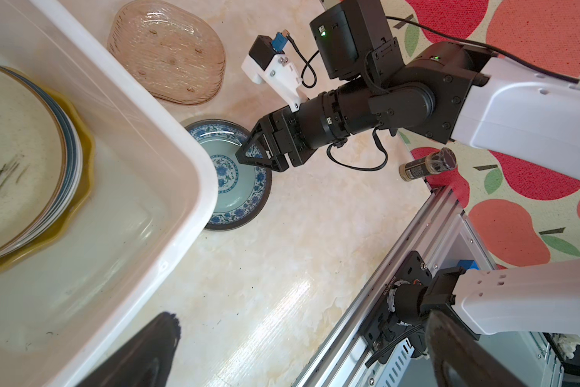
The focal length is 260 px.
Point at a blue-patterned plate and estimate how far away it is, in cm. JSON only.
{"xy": [220, 136], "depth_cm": 39.0}
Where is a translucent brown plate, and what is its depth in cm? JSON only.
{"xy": [166, 46], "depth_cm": 38.5}
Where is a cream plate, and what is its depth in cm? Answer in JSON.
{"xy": [2, 154], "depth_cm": 24.1}
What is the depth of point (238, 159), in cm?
36.4
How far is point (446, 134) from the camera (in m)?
0.227
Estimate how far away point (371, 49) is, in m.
0.243
